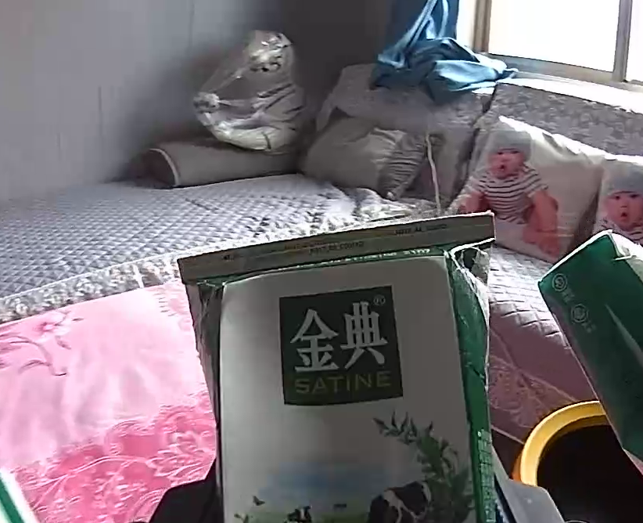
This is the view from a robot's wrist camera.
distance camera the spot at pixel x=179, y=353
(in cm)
About 47.3 centimetres
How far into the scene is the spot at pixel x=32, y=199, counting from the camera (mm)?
About 1581 millimetres
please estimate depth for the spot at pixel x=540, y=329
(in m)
About 0.820 metres
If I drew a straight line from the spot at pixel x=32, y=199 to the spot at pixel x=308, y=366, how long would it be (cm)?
About 186.8 centimetres
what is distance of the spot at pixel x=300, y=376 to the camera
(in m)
About 0.091 metres
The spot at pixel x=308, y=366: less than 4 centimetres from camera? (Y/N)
N
